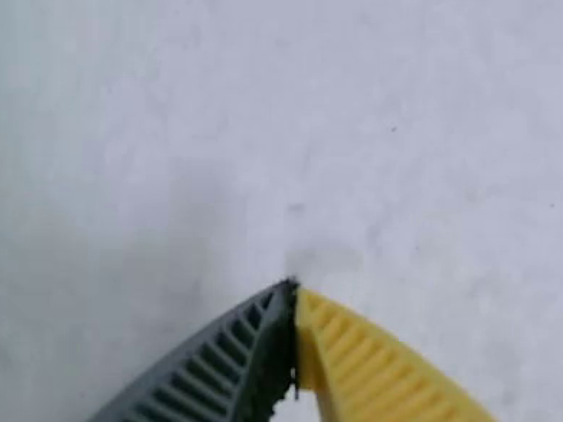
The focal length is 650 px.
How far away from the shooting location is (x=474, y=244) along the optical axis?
0.529ft

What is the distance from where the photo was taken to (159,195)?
0.549ft

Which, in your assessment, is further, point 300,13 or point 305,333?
point 300,13

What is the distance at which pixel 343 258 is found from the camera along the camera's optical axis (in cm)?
16.1

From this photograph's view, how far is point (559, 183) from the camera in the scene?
0.540 feet

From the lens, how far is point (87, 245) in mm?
164

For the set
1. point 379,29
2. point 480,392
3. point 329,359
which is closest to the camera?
point 329,359

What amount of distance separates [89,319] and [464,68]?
4.56 inches

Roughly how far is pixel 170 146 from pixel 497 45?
3.68 inches

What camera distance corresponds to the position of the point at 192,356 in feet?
0.352

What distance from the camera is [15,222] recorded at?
0.546 feet

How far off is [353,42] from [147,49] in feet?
0.184

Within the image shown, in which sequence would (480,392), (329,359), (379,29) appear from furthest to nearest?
(379,29) > (480,392) > (329,359)

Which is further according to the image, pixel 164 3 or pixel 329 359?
pixel 164 3

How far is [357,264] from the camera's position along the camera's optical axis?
0.161 meters

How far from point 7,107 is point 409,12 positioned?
0.364 ft

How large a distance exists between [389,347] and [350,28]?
99 millimetres

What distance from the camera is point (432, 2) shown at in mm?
180

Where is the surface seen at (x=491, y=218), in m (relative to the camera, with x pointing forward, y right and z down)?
(0.163, 0.054, 0.002)

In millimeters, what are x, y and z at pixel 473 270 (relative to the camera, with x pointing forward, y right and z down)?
(160, 48, 15)

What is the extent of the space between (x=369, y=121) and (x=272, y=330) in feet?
0.243

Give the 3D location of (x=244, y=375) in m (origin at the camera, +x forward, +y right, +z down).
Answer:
(0.103, -0.006, 0.025)
